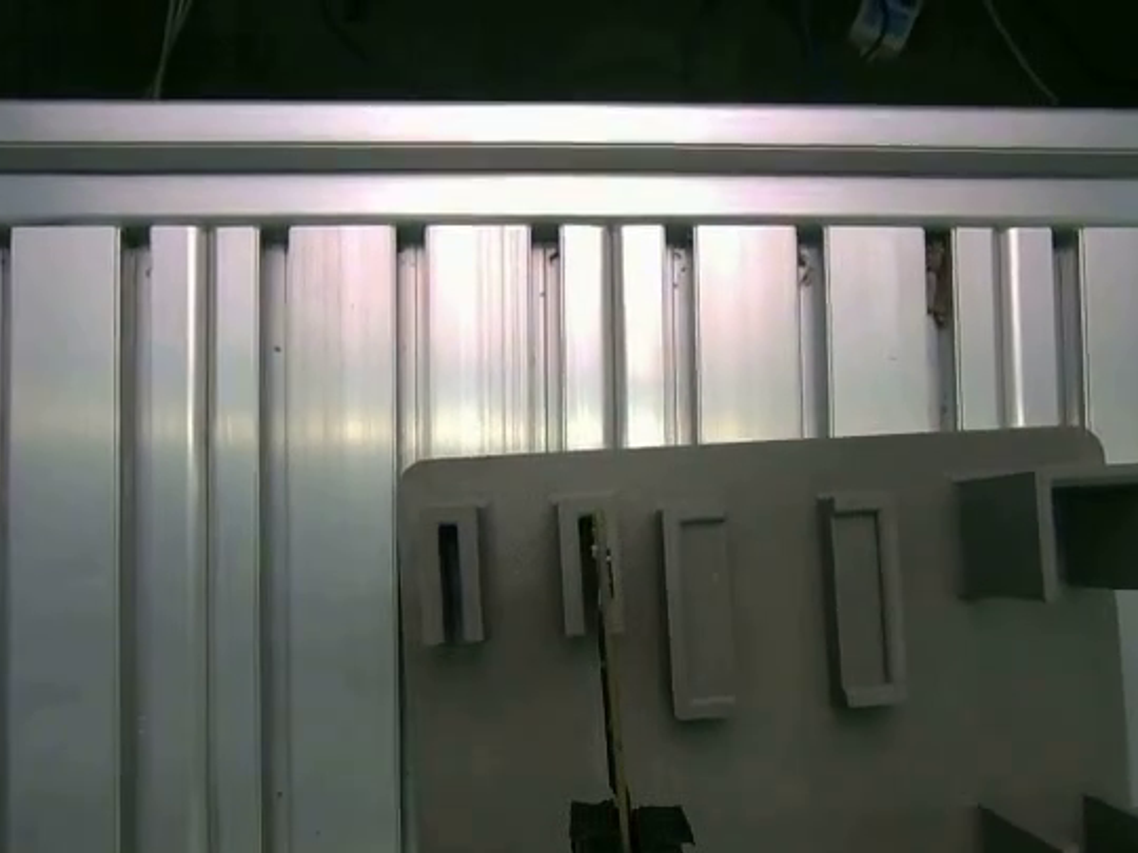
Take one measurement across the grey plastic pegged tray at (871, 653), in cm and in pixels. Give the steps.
True size: about 20.7 cm
Opposite edges: (408, 735), (1121, 702)
Size in pixels = sqrt((1121 - 408)^2 + (735 - 702)^2) = 714 px
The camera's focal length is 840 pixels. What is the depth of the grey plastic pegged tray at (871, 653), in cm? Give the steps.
Depth = focal length * true size / size in pixels = 840 * 20.7 / 714 = 24.4 cm
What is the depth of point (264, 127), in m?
0.24
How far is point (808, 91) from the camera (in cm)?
110.0
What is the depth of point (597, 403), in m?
0.25
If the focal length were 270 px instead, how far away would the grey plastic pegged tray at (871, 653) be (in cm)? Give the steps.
Depth = focal length * true size / size in pixels = 270 * 20.7 / 714 = 7.8 cm
